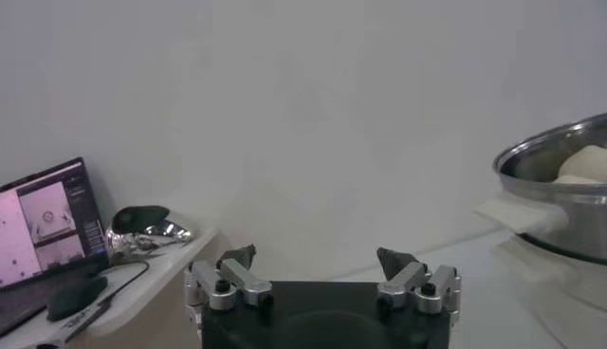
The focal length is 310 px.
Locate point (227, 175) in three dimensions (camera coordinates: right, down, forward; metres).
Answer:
(-0.177, 0.000, 0.709)

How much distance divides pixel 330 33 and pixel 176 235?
0.537 meters

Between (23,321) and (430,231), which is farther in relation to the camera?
(430,231)

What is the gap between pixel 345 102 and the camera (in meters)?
0.654

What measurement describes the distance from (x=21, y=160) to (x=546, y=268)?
1.046 metres

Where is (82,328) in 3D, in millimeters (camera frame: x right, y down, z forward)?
(-281, 193, 391)

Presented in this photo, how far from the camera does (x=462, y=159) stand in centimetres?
65.3

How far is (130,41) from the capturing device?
0.673 metres

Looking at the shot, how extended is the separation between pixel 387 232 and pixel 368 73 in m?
0.346

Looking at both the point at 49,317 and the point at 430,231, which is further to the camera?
the point at 430,231

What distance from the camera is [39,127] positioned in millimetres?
733

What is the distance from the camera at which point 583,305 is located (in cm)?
30.8

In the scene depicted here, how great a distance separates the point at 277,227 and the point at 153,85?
0.419 m

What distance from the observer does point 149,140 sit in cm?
71.1

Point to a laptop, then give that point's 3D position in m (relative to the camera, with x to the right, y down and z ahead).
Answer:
[43,223], at (-0.633, 0.115, 0.747)

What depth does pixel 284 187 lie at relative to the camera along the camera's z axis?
70.1 cm

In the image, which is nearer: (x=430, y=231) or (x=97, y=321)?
(x=97, y=321)

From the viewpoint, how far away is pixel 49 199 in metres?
0.740
